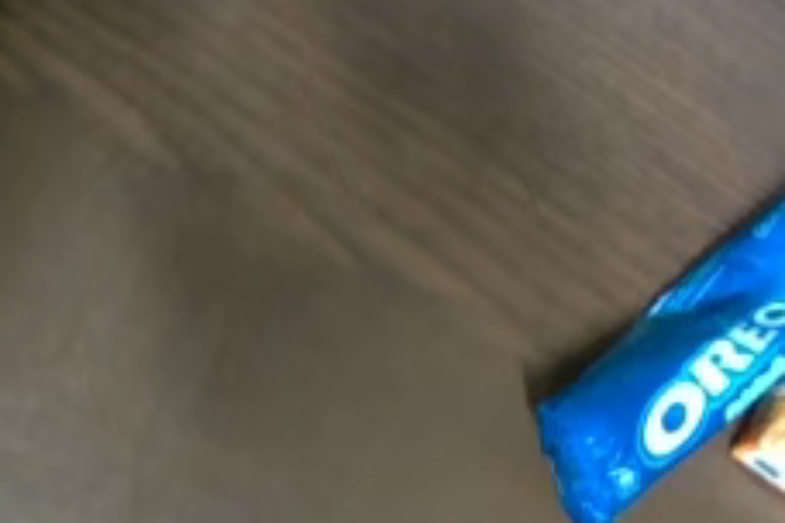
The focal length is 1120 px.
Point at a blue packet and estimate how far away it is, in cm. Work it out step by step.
Location: (728, 328)
Edges: (680, 283), (770, 387)
Size in the image = √((770 − 680)² + (387 − 283)²) = 138 px
Actual size ≈ 5.4 cm
Depth = focal length × actual size ÷ size in the image = 1120 × 5.4 ÷ 138 = 43.8 cm
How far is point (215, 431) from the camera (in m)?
0.399
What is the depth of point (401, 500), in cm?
41.2
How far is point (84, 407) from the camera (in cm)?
38.9
